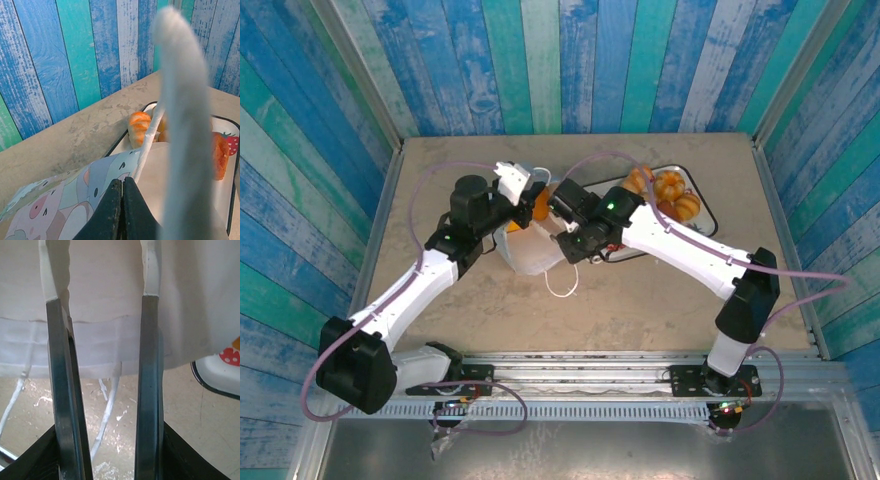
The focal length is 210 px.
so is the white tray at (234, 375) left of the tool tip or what No
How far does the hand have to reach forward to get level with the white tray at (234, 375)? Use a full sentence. Along the gripper's pointing direction, the white tray at (234, 375) lies ahead of the fingertips by 0.148 m.
